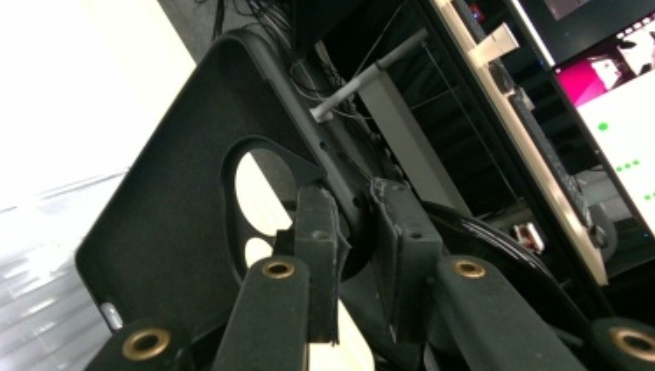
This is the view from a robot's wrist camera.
### Which is the more distant of the surface at (500, 72) and the surface at (204, 252)?
[A] the surface at (500, 72)
[B] the surface at (204, 252)
[A]

### How far into the scene is the surface at (631, 65), counting from the camera?
[A] 65.4 inches
[B] 43.5 inches
[C] 98.1 inches
[D] 29.0 inches
[B]

### What's the depth of the surface at (279, 83) in this frame?
[A] 1.9 inches
[B] 1.0 inches
[C] 3.8 inches
[C]

### In this image, is the surface at (578, 56) over 19 inches away from the camera?
[A] Yes
[B] No
[A]

### What's the 3D distance the surface at (529, 104) to the surface at (578, 56)?
[A] 4.2 inches
[B] 8.3 inches
[B]

### What distance separates the surface at (529, 104) from the camera?
[A] 52.7 inches
[B] 94.5 inches
[C] 169.4 inches
[D] 303.6 inches
[A]

### What's the distance to the surface at (226, 366) from the camera position?
[A] 1.0 inches
[B] 2.0 inches
[C] 3.7 inches
[B]

